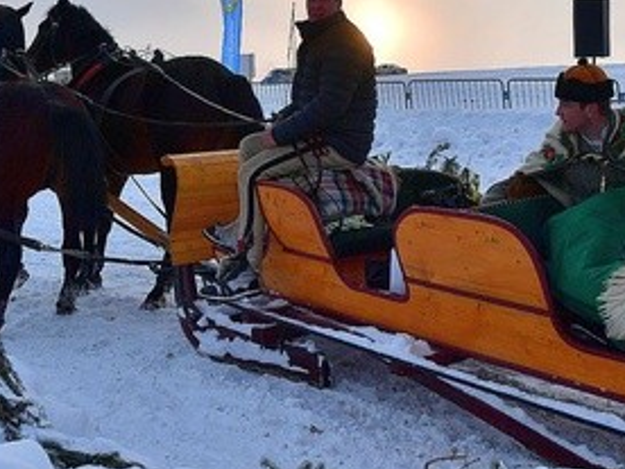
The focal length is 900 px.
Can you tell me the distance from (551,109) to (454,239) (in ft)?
42.4

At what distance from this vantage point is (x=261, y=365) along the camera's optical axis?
4.99 m

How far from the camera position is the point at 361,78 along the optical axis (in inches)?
197

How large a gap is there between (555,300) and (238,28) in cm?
1275

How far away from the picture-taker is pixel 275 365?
16.1ft

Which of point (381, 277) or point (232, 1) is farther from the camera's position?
point (232, 1)

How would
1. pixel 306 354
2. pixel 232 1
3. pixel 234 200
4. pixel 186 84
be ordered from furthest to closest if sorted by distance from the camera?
pixel 232 1, pixel 186 84, pixel 234 200, pixel 306 354

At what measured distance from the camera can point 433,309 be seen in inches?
164

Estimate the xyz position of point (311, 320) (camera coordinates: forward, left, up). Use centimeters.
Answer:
(489, 0, -45)

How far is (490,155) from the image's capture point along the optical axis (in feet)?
47.2

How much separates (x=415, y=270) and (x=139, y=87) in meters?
4.05

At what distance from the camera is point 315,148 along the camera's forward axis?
5157 mm

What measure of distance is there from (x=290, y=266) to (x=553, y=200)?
1511 mm

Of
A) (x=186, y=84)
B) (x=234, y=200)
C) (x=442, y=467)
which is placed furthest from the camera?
(x=186, y=84)

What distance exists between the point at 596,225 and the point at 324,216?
1.73 meters

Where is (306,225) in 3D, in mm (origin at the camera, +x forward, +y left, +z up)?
(4825, 24, 52)

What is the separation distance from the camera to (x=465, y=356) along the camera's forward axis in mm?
4105

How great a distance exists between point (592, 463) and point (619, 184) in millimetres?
1284

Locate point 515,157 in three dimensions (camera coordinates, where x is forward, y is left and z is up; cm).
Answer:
(1397, -319, 120)

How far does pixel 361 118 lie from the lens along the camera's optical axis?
16.9ft

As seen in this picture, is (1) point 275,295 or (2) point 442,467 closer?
(2) point 442,467

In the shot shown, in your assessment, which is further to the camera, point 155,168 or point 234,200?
point 155,168

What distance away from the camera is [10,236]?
6.31 metres
